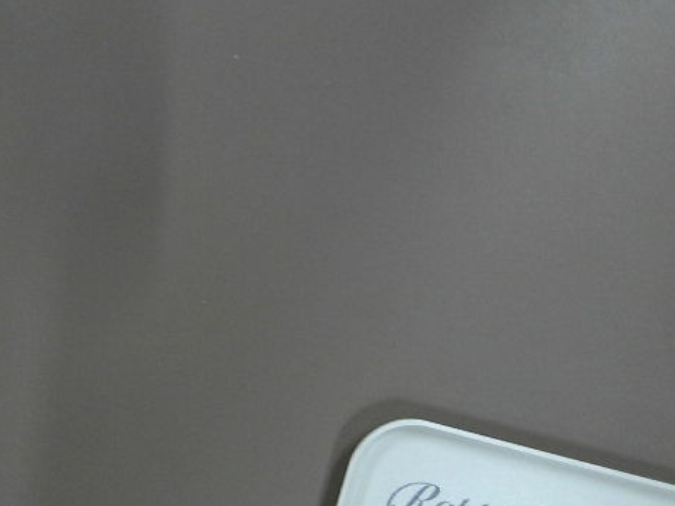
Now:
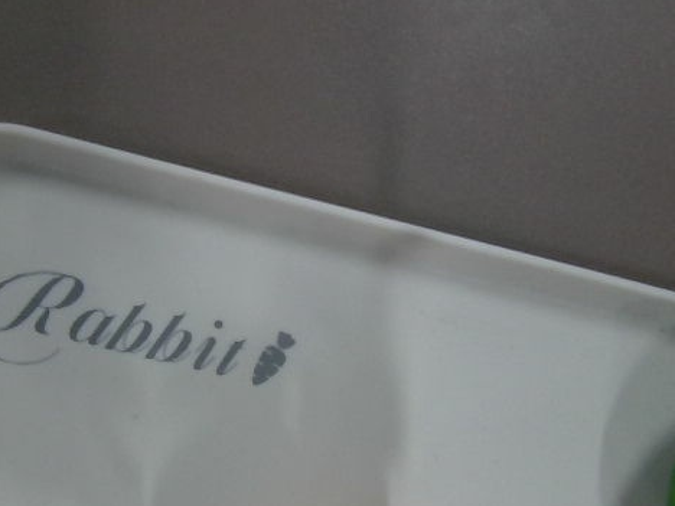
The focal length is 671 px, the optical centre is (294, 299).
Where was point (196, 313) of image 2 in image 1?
[494, 503]
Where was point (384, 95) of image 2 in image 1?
[593, 392]
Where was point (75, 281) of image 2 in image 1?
[436, 487]
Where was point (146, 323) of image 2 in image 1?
out of view
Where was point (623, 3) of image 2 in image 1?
out of view
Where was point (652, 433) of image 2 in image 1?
out of view
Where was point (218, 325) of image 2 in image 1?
out of view
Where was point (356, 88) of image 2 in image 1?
[579, 388]
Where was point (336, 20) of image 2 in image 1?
[571, 353]
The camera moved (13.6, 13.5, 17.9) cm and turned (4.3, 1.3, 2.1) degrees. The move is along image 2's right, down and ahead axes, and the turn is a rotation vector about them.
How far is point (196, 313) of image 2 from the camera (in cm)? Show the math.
In image 1: (494, 503)
Lens distortion: small
Corrected for the turn = (494, 503) rotated by (-4.3, -1.3, -2.1) degrees = (491, 550)
Disparity in x = 491 − 196 = 295 px
Pixels from centre = 491 − 294 = 197 px
Depth = (focal length × move right − pixels from centre × move ahead) / disparity = (671 × 13.6 − 197 × 17.9) / 295 = (9125.6 − 3526.3) / 295 = 5599.3 / 295 = 19.0 cm
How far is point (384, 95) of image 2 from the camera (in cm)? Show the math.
In image 1: (593, 392)
Lens distortion: small
Corrected for the turn = (593, 392) rotated by (-4.3, -1.3, -2.1) degrees = (583, 432)
Disparity in y = 432 − 95 = 337 px
Pixels from centre = 432 − 299 = 133 px
Depth = (focal length × move down − pixels from centre × move ahead) / disparity = (671 × 13.5 − 133 × 17.9) / 337 = (9058.5 − 2380.7) / 337 = 6677.8 / 337 = 19.8 cm
